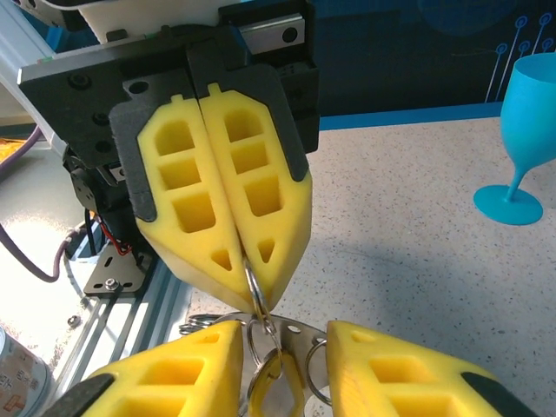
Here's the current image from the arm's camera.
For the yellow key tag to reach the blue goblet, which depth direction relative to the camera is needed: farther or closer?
farther
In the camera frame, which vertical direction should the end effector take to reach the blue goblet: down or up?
up
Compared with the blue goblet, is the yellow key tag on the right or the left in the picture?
left
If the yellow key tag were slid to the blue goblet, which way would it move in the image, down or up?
up
